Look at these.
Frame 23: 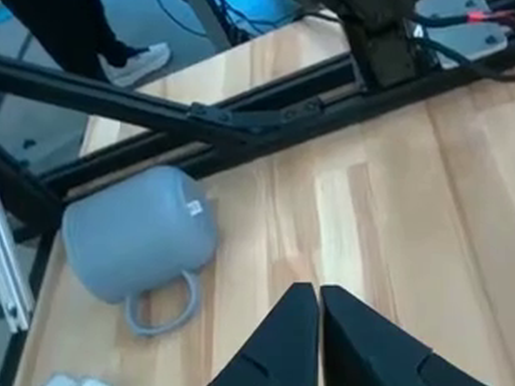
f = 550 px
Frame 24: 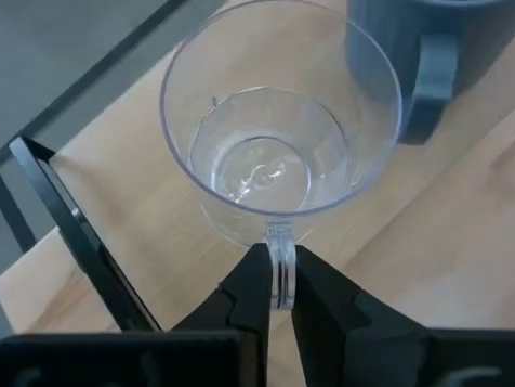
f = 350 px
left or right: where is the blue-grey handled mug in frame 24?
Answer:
Right
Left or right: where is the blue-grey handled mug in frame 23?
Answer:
Left
